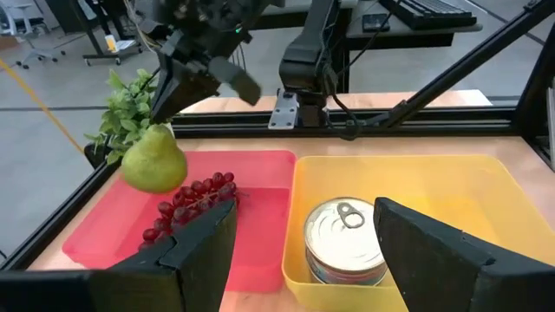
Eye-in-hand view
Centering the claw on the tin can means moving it 4.7 cm to the right and 11.4 cm down.
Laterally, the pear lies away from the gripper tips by 16.3 cm to the left.
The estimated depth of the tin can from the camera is 24.7 cm.
